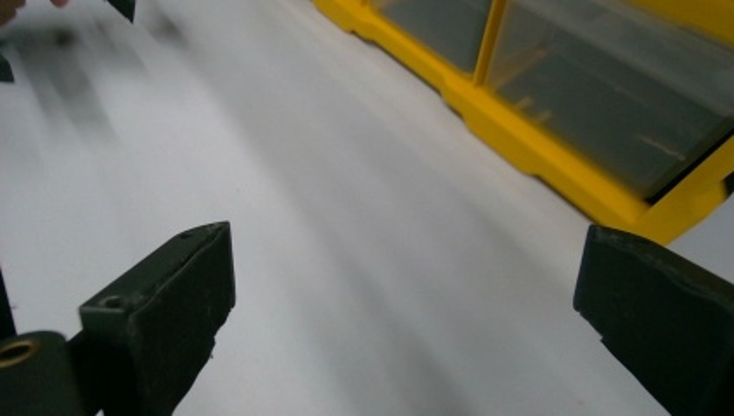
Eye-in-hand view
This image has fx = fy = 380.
the spot at pixel (x=296, y=368) z distance from camera (mm):
179
the spot at pixel (x=424, y=352) depth (from camera) (mm):
181
viewer distance to the spot at pixel (x=167, y=212) (mm):
229
viewer distance to the spot at pixel (x=405, y=222) (mm):
219
